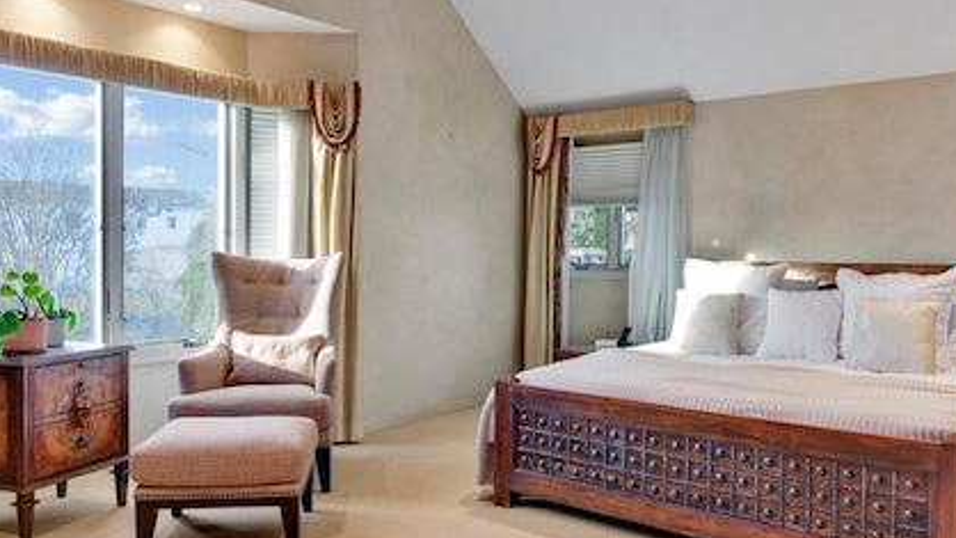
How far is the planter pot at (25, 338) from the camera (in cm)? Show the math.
Endpoints: (2, 340), (48, 339)
Real size ≈ 19.0 cm
Apparent size = √((48 − 2)² + (340 − 339)²) = 46 px
Focal length ≈ 760 px
Distance = focal length × real size / apparent size = 760 × 19.0 / 46 = 313.9 cm
